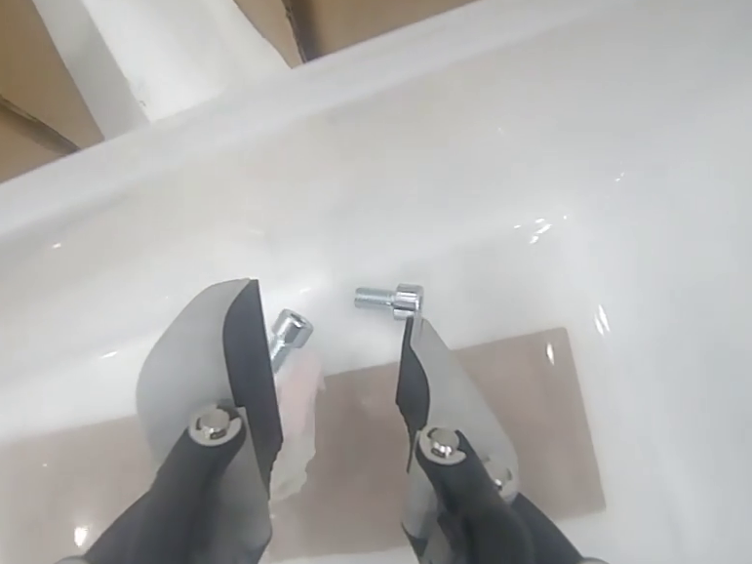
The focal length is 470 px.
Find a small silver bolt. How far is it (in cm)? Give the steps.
Location: (405, 301)
Edges: (354, 301), (421, 301)
Apparent size = 421 − 354 = 67 px
Actual size ≈ 2.3 cm
Distance from the camera = focal length × actual size ÷ apparent size = 470 × 2.3 ÷ 67 = 16.1 cm
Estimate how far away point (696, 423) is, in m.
0.149
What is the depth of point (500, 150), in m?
0.160
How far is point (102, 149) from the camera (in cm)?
16.0
